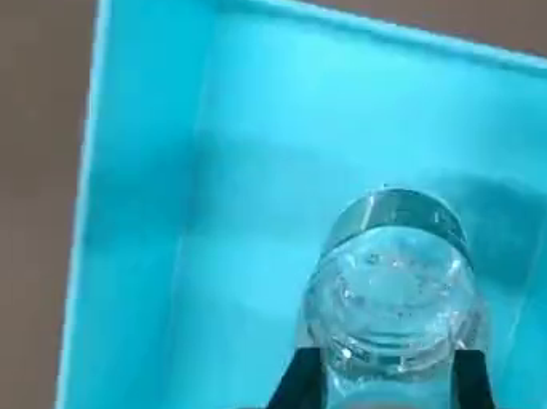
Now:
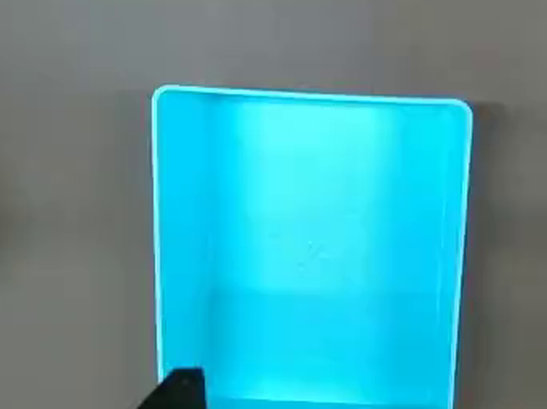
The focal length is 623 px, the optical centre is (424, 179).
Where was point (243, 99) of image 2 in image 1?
[272, 19]
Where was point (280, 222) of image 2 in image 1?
[292, 212]
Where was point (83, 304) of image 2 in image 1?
out of view
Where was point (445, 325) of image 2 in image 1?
out of view
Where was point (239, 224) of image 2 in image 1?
[230, 202]
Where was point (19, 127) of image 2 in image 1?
out of view
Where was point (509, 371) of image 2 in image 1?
out of view
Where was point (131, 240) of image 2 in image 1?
[72, 194]
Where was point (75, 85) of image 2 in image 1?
out of view
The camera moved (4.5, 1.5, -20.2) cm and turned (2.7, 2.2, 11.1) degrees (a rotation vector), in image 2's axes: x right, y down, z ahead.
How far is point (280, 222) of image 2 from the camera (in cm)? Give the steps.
Match in image 1: (292, 212)
Lens distortion: small
Without the rotation = (292, 212) rotated by (-2.7, -2.2, -11.1) degrees = (278, 269)
Shift in y = 269 − 222 = 47 px
Pixels from centre = 269 − 179 = 90 px
Depth = (focal length × move down − pixels from centre × move ahead) / shift = (623 × 1.5 − 90 × (-20.2)) / 47 = (934.5 − (-1818)) / 47 = 2752.5 / 47 = 58.6 cm
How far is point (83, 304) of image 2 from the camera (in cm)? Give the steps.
Match in image 1: out of view, so can't triangulate
Estimated depth ≈ 59.5 cm
